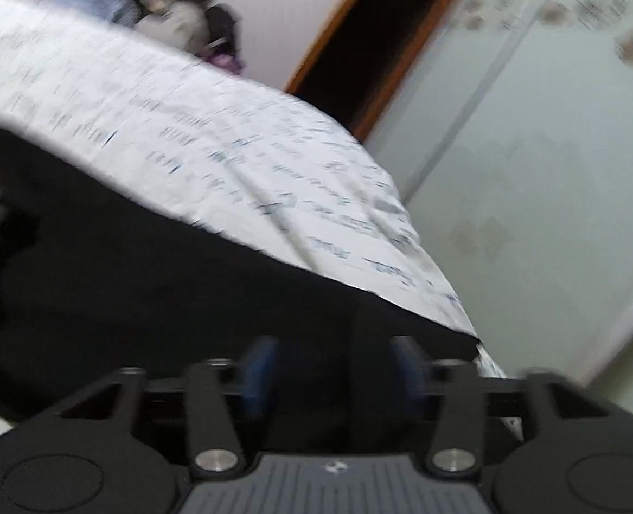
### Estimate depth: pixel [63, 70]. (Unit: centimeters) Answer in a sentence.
The depth is 35 cm.

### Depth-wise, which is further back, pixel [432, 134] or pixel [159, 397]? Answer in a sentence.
Pixel [432, 134] is further.

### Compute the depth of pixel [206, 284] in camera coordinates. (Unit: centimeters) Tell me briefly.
Around 21 cm.

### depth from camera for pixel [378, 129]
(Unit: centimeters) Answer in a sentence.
It's 167 cm away.

